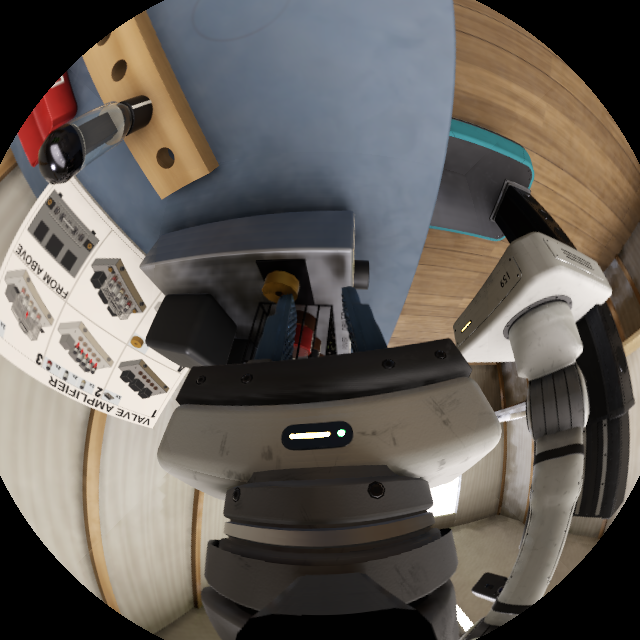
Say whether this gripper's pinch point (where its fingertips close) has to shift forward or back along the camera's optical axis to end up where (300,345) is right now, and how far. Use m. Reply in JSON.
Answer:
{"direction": "forward", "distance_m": 0.035}

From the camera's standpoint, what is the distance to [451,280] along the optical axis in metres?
1.214

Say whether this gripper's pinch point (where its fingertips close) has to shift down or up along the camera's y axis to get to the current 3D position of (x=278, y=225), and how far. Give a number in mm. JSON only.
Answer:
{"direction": "up", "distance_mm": 64}

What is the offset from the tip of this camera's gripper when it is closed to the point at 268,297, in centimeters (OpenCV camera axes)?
(-4.0, -0.4, 0.3)

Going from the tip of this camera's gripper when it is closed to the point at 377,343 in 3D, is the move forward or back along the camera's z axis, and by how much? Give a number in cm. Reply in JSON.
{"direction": "back", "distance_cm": 6.5}

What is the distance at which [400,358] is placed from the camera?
0.072 m

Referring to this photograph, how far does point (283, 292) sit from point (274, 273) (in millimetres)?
16

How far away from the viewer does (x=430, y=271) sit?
1188 millimetres

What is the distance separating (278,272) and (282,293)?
18 mm

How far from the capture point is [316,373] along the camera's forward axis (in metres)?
0.071

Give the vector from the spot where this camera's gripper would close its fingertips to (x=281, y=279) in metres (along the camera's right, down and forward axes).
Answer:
(-0.026, -0.015, -0.013)

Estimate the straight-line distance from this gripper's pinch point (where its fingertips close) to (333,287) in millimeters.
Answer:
22

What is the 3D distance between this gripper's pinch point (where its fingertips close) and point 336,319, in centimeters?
6.2

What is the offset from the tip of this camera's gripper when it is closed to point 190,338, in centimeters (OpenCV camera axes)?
(-12.0, 3.1, 1.1)

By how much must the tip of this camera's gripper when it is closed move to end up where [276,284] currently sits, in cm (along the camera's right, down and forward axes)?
(-3.0, -1.2, -1.3)

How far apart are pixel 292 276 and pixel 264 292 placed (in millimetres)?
25

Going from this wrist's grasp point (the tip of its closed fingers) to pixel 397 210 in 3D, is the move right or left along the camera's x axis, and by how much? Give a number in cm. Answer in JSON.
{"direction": "right", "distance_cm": 7.1}

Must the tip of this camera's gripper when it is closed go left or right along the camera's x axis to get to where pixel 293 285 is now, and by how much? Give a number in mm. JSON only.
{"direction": "left", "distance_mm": 18}

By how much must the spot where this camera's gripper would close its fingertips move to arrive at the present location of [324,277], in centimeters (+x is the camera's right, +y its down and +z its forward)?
(0.5, -2.0, 0.4)

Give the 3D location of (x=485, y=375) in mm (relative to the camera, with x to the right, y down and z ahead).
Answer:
(2346, 787, 2337)
